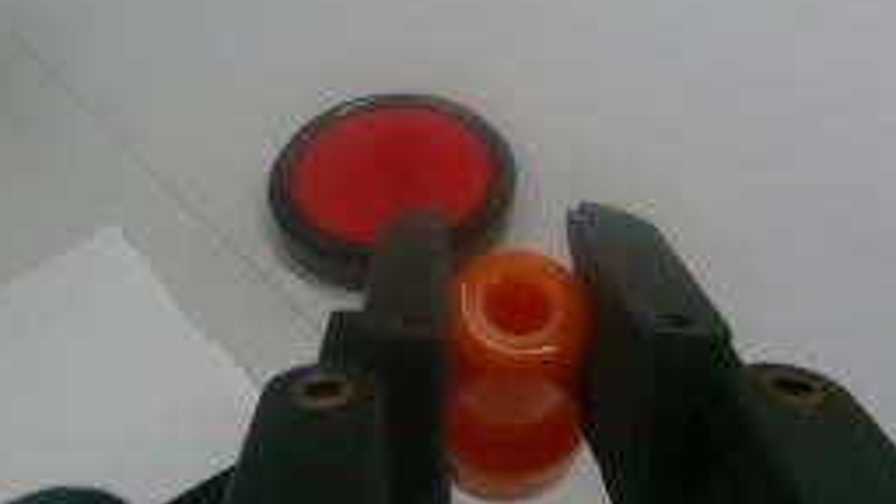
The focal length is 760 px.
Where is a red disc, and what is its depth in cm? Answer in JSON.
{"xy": [397, 159], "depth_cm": 21.7}
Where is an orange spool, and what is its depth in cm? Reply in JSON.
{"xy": [530, 369], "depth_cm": 8.7}
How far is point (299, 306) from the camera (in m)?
0.198
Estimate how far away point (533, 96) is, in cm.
25.3
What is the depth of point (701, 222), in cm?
21.2
